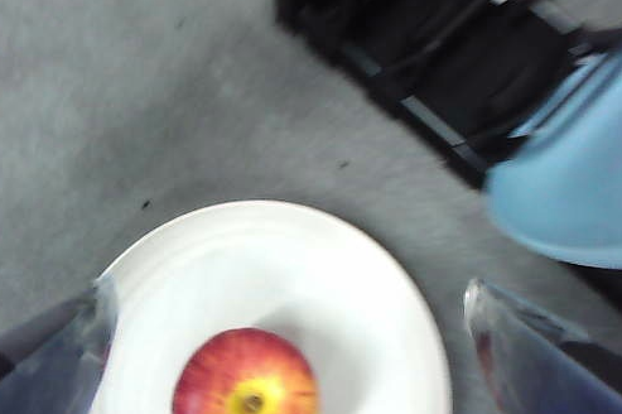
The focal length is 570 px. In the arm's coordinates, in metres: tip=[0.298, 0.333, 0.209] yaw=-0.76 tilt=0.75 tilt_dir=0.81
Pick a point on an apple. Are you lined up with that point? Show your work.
Apple: at (247, 393)
Where the gripper would land, going straight down: (291, 350)
Offset right in the image ≈ -0.018 m
Offset up in the image ≈ -0.017 m
Image right, in the arm's axes = (cos(yaw), sin(yaw)) = (cos(-0.76), sin(-0.76)) = (0.725, -0.689)
Image up, in the arm's axes = (-sin(yaw), cos(yaw)) = (0.689, 0.725)
Move = offset right × image right + offset up × image up = -0.018 × (0.725, -0.689) + (-0.017) × (0.689, 0.725) = (-0.025, 0.000) m
Target = tip + move = (0.298, 0.333) + (-0.025, 0.000) = (0.273, 0.333) m
Length of the move = √((-0.025)² + 0.000²) = 0.025 m
Lined up (within 0.02 m)? 0.025 ≥ 0.02, so no
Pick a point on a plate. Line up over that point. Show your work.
Plate: at (283, 269)
Where the gripper would land, going straight down: (291, 350)
Offset right in the image ≈ -0.004 m
Offset up in the image ≈ 0.048 m
Image right, in the arm's axes = (cos(yaw), sin(yaw)) = (cos(-0.76), sin(-0.76)) = (0.725, -0.689)
Image up, in the arm's axes = (-sin(yaw), cos(yaw)) = (0.689, 0.725)
Move = offset right × image right + offset up × image up = -0.004 × (0.725, -0.689) + 0.048 × (0.689, 0.725) = (0.030, 0.038) m
Target = tip + move = (0.298, 0.333) + (0.030, 0.038) = (0.328, 0.371) m
Length of the move = √(0.030² + 0.038²) = 0.048 m
Lined up before moving (within 0.02 m)? 0.048 ≥ 0.02, so no
